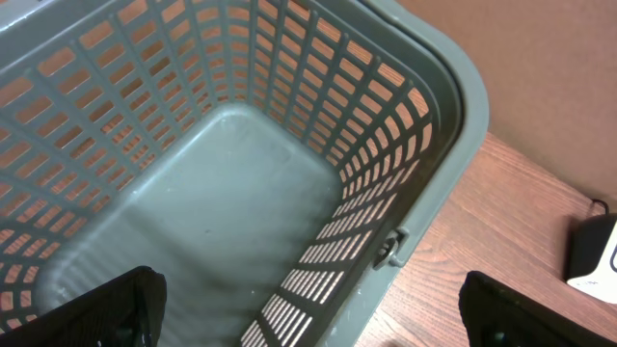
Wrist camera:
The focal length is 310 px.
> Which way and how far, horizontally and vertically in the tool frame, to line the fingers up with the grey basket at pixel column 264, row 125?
left by 2.7 inches, down by 2.9 inches
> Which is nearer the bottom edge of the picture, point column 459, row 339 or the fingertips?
point column 459, row 339
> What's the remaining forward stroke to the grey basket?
15.5 inches
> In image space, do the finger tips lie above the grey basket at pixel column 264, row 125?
no
